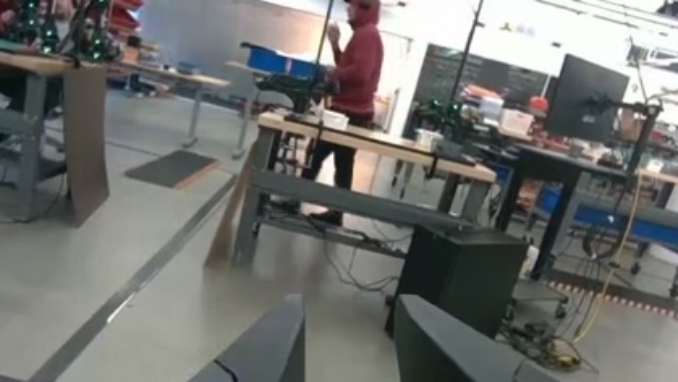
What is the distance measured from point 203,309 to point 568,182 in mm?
2258

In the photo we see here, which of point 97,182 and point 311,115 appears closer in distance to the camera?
point 311,115

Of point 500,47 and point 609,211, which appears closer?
point 609,211

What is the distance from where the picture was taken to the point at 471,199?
2590 mm

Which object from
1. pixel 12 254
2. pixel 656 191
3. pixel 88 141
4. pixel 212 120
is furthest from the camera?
pixel 212 120

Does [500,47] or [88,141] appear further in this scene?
[500,47]

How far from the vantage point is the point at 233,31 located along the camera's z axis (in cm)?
454.9

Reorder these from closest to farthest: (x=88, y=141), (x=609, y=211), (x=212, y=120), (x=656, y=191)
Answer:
(x=88, y=141), (x=609, y=211), (x=656, y=191), (x=212, y=120)

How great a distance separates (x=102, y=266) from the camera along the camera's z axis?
240.0cm

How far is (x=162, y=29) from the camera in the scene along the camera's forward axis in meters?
4.541

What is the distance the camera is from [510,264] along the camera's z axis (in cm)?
259.3

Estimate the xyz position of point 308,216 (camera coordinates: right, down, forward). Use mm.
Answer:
(-194, 156, 3209)

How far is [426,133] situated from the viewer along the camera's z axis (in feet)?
9.659

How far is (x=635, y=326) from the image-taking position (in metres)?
3.528

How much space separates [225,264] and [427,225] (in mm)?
1102

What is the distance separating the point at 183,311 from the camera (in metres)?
2.177

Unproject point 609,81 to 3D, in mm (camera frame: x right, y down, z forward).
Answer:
(1511, -609, 3075)

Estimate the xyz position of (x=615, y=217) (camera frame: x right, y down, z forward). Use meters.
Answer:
(1.800, 0.179, 3.522)

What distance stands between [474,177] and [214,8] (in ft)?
10.032

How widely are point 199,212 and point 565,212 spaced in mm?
2361

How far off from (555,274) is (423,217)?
1747mm

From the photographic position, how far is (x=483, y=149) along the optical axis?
3104 millimetres

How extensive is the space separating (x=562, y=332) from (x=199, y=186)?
2740 mm
